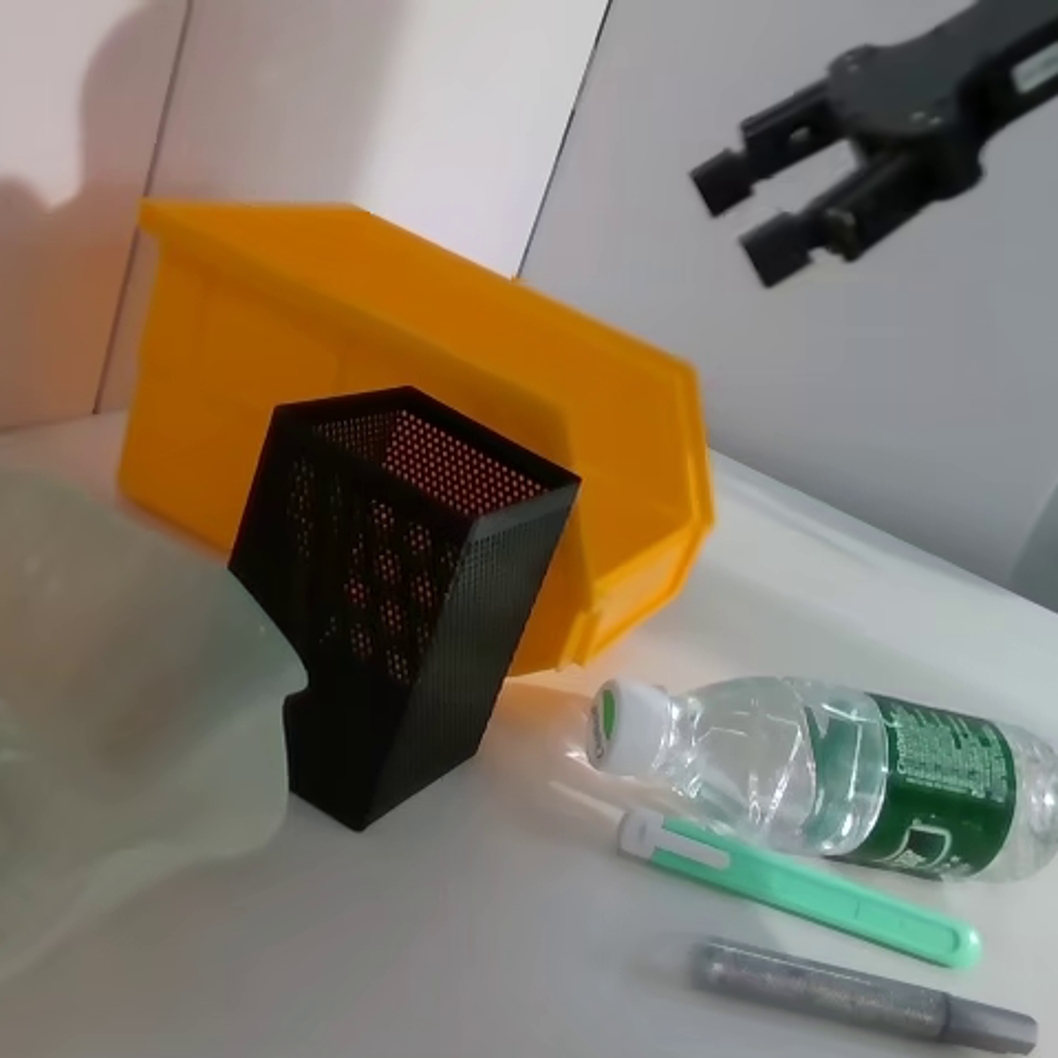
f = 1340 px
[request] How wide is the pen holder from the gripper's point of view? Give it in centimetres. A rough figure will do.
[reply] 9
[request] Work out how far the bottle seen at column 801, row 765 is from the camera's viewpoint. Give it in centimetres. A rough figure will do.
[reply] 45
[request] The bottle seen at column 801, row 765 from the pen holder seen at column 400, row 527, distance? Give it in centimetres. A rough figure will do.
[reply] 17
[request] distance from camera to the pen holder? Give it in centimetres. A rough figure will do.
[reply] 37
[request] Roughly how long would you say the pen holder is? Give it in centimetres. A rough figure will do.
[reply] 13
